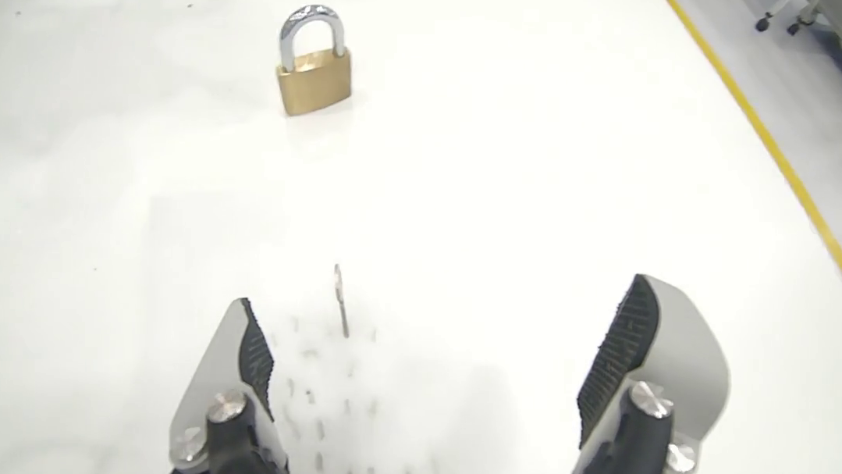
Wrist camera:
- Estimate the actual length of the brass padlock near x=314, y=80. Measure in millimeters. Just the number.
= 59
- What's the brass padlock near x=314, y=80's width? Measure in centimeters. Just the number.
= 4.0
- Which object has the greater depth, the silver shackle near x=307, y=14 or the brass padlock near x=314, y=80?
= brass padlock
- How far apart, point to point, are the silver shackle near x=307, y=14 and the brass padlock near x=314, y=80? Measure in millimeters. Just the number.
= 39
